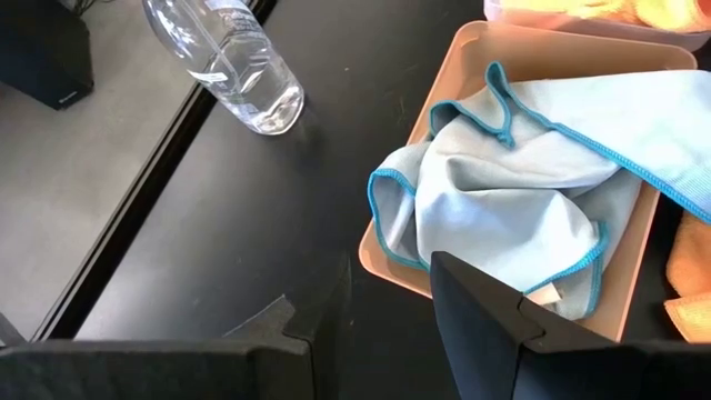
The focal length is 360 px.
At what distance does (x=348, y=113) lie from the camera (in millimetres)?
416

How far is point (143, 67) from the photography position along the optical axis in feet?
6.341

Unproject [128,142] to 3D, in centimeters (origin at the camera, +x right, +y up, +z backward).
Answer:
(-114.2, 30.1, -177.1)

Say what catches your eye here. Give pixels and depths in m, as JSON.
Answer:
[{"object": "blue-grey towel", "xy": [522, 190], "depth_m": 0.254}]

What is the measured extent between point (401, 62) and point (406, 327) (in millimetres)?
291

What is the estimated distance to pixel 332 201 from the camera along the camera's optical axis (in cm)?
38.5

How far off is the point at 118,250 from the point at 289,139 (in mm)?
261

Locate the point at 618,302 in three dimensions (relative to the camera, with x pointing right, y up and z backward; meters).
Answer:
(0.169, -0.065, -0.231)

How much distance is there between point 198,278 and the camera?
40.4 cm

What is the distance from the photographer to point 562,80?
310 mm

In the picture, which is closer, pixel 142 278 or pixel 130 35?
pixel 142 278

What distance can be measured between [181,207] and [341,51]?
279 millimetres

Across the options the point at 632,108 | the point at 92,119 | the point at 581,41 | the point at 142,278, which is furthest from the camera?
the point at 92,119

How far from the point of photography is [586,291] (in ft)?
0.783

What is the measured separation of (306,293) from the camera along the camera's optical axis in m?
0.077

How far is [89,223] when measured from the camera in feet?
5.477

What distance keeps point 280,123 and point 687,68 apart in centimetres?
37.4

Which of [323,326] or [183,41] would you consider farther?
[183,41]
